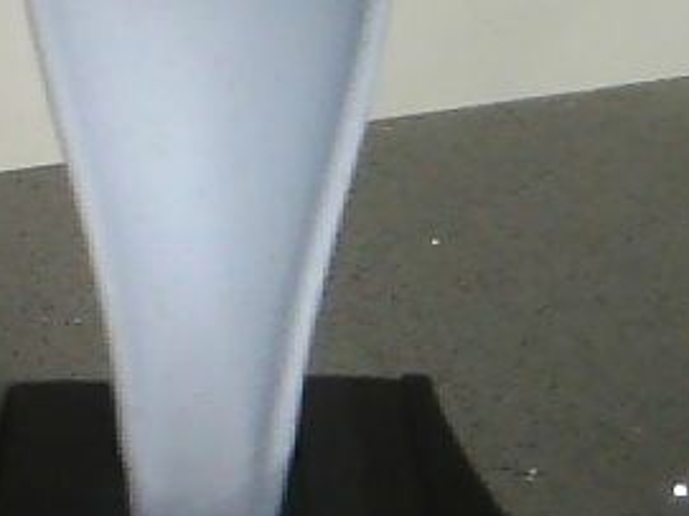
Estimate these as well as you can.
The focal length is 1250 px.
Give me the depth of the pale spoon at [197, 80]. [metres] Format: JSON

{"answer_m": 0.101}

From this vantage point, how far off is the surface at [644, 26], in metres? Format: JSON

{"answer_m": 0.769}

Find the distance between the pale spoon at [197, 80] and the surface at [334, 207]. [metres] Format: JSON

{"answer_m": 0.015}

